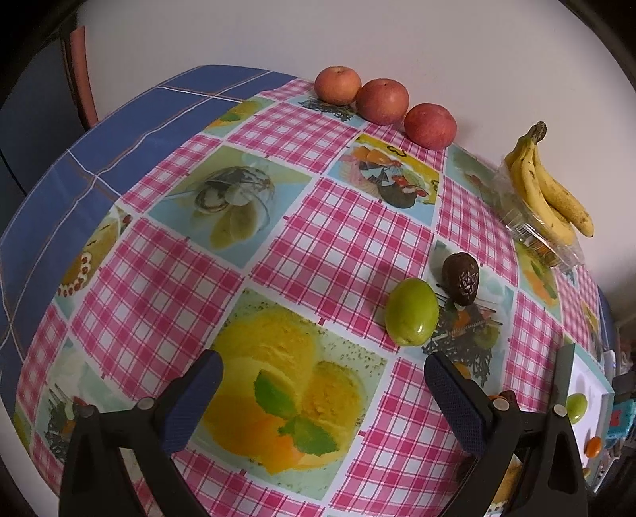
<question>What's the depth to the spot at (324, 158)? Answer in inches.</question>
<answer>Around 9.2 in.</answer>
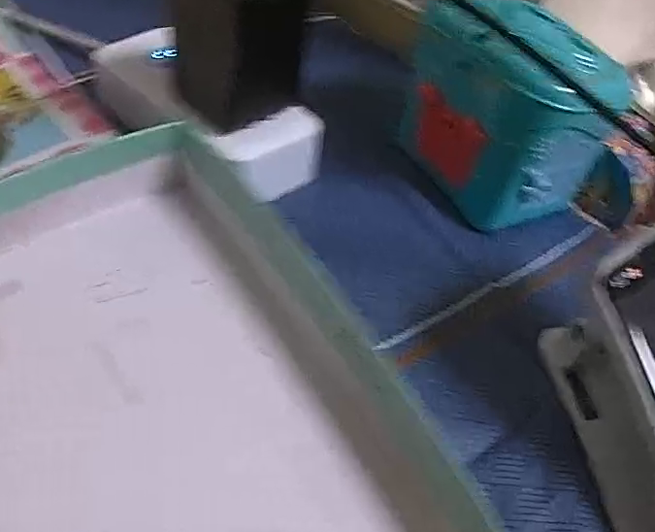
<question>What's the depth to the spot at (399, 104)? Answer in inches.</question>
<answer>Around 12.6 in.</answer>
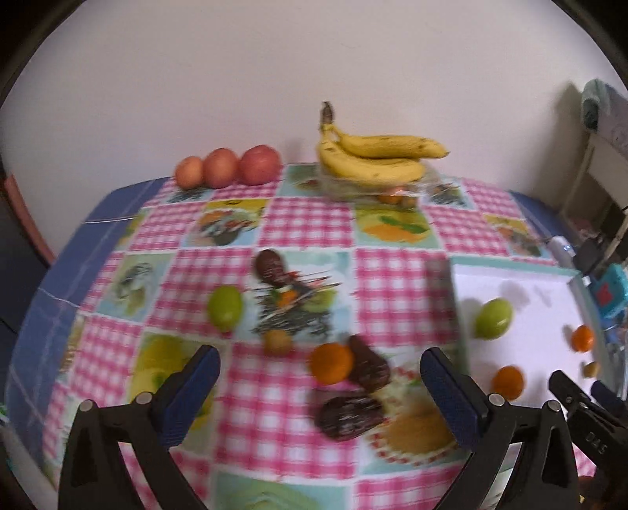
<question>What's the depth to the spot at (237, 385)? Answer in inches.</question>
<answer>Around 7.7 in.</answer>
